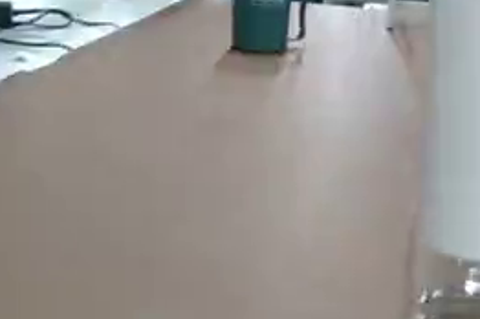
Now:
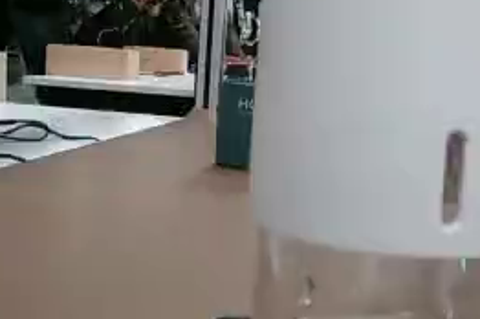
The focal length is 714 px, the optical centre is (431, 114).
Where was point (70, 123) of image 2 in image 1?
[82, 9]
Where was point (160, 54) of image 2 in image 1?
out of view
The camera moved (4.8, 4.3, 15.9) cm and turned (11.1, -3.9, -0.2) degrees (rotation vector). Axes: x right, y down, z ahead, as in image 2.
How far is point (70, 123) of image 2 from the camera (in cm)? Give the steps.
Match in image 1: (82, 9)
Lens distortion: small
Without the rotation = (82, 9) rotated by (-11.1, 3.9, 0.2) degrees = (144, 148)
Shift in x = 144 - 70 = 74 px
Pixels from centre = 144 - 431 = -287 px
Depth = (focal length × move right - pixels from centre × move ahead) / shift = (714 × 4.8 - (-287) × 15.9) / 74 = (3427.2 - (-4563.3)) / 74 = 7990.5 / 74 = 108.0 cm
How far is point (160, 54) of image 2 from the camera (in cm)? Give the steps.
Match in image 1: out of view, so can't triangulate
Depth ≈ 253.2 cm
